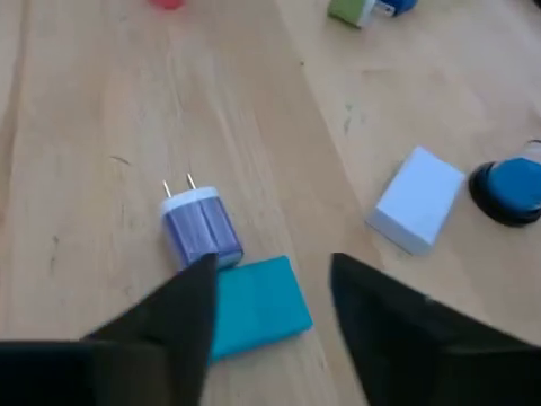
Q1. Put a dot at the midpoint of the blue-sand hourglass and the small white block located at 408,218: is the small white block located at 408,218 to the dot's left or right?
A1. left

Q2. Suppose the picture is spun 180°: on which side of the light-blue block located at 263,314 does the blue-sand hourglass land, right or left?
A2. left

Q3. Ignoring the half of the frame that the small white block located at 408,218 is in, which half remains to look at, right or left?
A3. left

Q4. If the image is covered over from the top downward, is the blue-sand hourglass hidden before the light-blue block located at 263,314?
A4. yes

